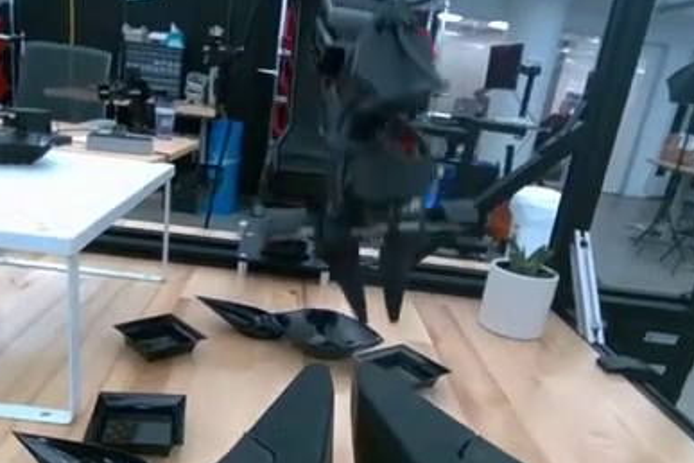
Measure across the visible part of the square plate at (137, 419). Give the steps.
Actual span ≈ 6.1 cm
Edges: (90, 420), (183, 426)
Span in the image = √((183 − 90)² + (426 − 420)²) = 93 px
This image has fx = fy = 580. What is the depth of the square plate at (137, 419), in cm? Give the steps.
Depth = focal length × actual span ÷ span in the image = 580 × 6.1 ÷ 93 = 38.0 cm
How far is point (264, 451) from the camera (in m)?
0.07
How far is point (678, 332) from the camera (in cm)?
78.5
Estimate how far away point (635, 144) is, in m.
3.25
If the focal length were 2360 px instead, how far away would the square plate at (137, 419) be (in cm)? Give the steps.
Depth = focal length × actual span ÷ span in the image = 2360 × 6.1 ÷ 93 = 154.8 cm
